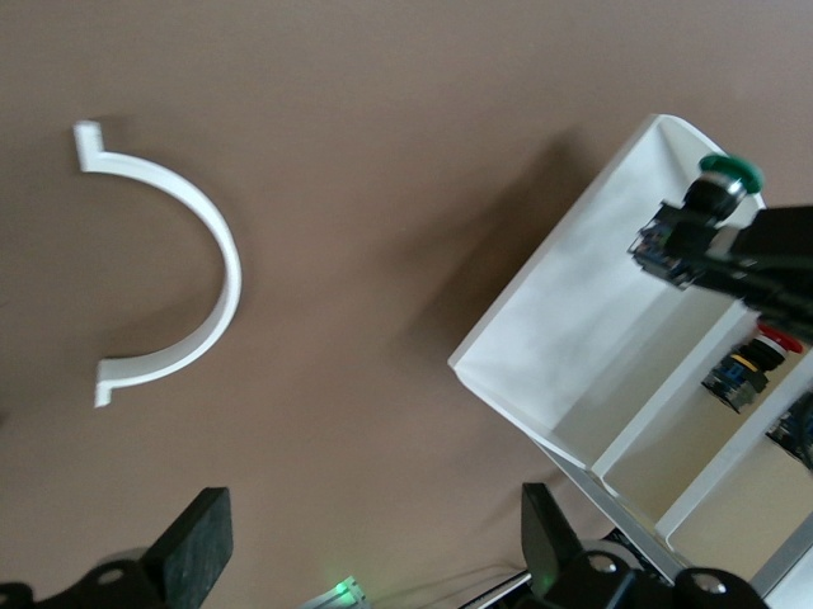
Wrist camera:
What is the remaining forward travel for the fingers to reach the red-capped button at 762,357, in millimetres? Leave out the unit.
249

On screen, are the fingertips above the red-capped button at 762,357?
no

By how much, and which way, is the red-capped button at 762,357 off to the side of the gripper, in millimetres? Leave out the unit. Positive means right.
307

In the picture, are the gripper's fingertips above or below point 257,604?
above

